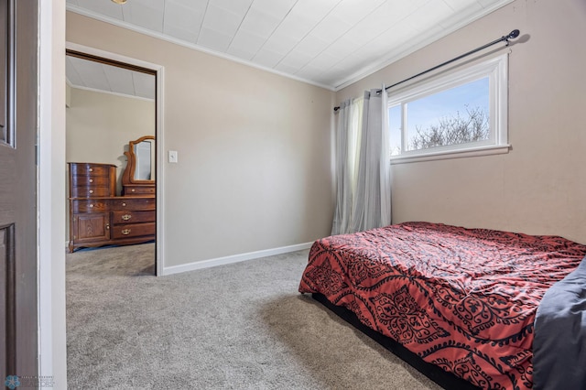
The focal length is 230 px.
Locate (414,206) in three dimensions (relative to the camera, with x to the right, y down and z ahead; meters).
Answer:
(1.36, 0.13, 2.61)

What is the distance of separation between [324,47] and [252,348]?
2888 millimetres

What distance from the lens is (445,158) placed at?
2.32m

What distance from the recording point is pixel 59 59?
33.7 inches

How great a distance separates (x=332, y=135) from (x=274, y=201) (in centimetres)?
145

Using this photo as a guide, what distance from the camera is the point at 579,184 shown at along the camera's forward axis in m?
1.62

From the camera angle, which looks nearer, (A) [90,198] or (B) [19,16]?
(B) [19,16]

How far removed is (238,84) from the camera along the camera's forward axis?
287 centimetres

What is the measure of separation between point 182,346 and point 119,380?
31 cm

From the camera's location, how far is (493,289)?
39.9 inches

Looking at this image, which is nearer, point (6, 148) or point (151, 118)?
point (6, 148)

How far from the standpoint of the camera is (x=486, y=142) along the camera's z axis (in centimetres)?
209

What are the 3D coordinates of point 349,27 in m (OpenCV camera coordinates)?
(0.55, -1.63, 2.28)

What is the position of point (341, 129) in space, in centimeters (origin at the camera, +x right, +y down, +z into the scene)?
(71, -96, 342)

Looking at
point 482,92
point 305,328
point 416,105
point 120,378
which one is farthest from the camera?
point 416,105

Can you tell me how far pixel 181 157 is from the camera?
100.0 inches

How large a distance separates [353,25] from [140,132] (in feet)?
12.3

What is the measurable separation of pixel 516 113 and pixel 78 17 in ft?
12.5

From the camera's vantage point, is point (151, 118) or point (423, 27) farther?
point (151, 118)

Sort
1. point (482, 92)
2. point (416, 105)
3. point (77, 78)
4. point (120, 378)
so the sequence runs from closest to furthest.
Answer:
point (120, 378) < point (482, 92) < point (416, 105) < point (77, 78)

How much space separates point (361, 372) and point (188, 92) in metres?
2.86

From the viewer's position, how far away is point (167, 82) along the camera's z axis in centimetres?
245

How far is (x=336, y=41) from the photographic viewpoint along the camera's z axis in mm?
2496
